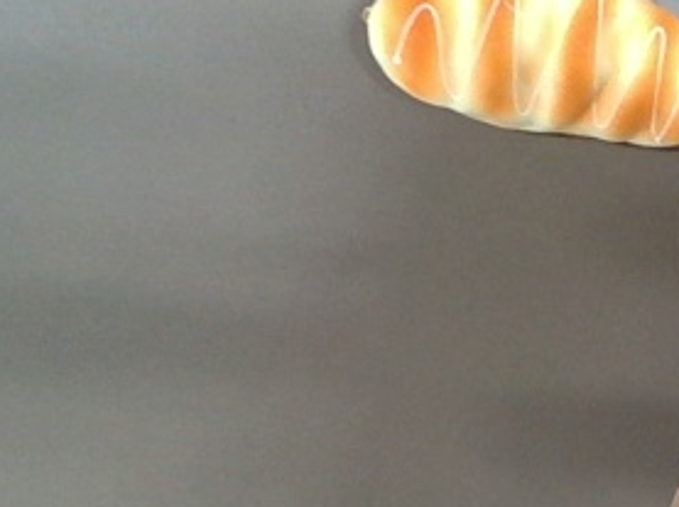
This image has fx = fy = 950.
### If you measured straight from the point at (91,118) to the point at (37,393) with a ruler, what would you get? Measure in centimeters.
About 11.1 centimeters, straight-line.

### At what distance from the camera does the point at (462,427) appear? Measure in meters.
About 0.390 meters from the camera.

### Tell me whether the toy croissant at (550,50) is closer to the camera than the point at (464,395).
yep

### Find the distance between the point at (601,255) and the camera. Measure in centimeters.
Roughly 36.9 centimeters.

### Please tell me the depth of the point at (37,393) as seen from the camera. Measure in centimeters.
It's about 39.4 centimeters away.

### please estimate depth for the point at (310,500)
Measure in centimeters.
Somewhere near 40.2 centimeters.

